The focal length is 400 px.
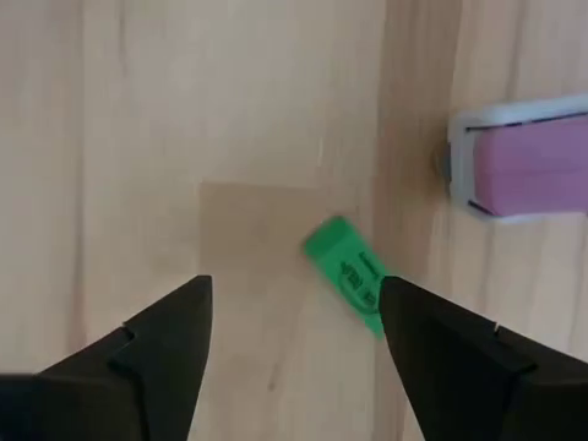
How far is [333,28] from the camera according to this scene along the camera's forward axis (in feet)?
0.487

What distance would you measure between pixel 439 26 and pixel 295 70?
0.055 meters

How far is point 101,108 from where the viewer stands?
5.71 inches

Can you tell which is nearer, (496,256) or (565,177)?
(565,177)

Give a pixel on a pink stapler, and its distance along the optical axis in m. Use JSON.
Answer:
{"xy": [561, 154], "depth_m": 0.114}

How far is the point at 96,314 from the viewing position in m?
0.155

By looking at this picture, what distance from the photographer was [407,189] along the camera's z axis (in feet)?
0.520

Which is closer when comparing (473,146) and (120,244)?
(473,146)

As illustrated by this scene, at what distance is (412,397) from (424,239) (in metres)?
0.081

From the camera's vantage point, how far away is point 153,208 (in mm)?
151

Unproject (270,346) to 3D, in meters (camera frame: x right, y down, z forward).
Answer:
(-0.010, 0.052, 0.163)

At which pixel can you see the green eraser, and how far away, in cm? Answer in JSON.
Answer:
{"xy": [347, 272], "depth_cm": 15.8}

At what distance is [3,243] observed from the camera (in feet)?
0.487

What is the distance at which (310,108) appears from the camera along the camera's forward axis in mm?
151

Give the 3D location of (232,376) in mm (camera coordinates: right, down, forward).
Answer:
(-26, 65, 163)

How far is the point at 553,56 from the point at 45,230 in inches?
8.09

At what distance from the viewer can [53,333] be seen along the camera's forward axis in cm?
15.5

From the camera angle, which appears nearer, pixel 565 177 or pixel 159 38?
pixel 565 177

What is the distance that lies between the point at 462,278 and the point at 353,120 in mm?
77
